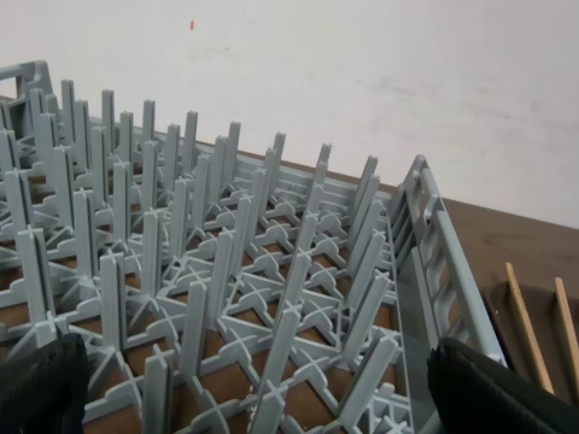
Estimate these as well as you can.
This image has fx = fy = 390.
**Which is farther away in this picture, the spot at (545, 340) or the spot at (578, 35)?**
spot at (578, 35)

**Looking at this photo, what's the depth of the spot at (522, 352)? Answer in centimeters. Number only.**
36.2

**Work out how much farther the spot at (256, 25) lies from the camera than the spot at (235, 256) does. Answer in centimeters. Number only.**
19.9

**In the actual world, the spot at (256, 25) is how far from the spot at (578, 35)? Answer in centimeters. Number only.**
40.6

